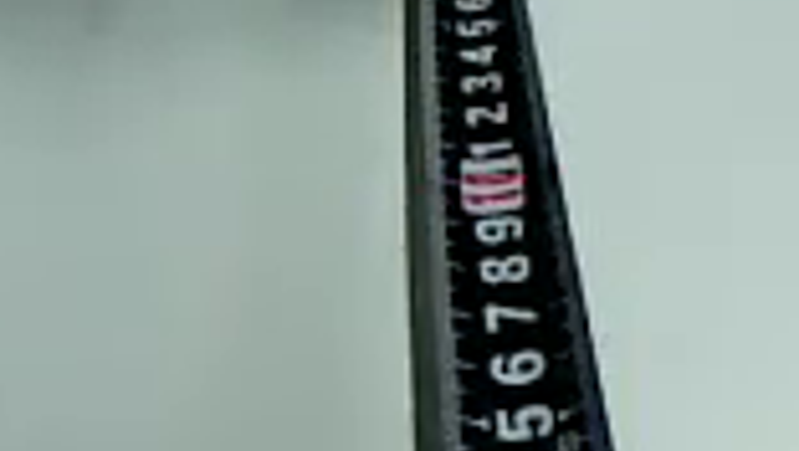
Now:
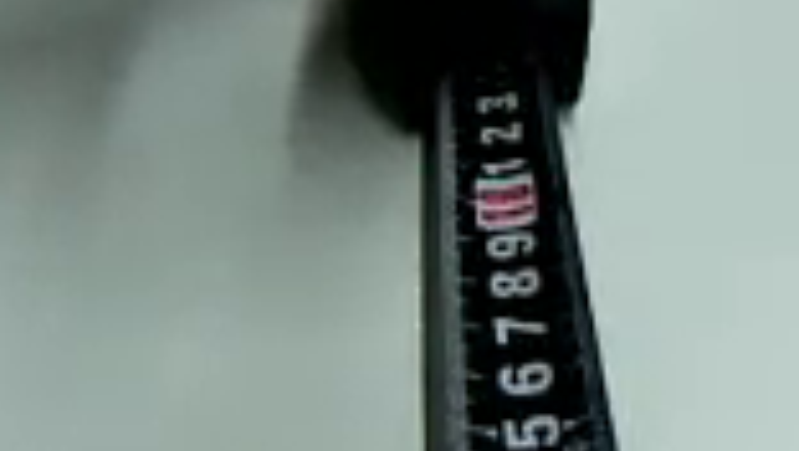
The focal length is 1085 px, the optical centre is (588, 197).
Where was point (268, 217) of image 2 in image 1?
[280, 19]
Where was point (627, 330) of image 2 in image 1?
[575, 81]
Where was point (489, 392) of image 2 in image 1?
moved
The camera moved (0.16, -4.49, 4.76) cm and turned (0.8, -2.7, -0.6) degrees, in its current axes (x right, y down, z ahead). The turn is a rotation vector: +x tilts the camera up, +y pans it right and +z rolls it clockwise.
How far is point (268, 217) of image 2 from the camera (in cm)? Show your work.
In image 1: (280, 19)
Lens distortion: too large to triangulate
Depth by eye ≈ 21.4 cm
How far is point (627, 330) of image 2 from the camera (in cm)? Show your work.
In image 1: (575, 81)
Lens distortion: small
With the camera's turn undone = (575, 81) rotated by (-0.8, 2.7, 0.6) degrees = (627, 96)
Shift in y = 96 - 330 = -234 px
Pixels from centre = 96 - 197 = -101 px
Depth = (focal length * move down - pixels from centre * move ahead) / shift = (1085 * (-4.49) - (-101) * 4.76) / (-234) = (-4871.65 - (-480.76)) / (-234) = -4390.89 / (-234) = 18.8 cm
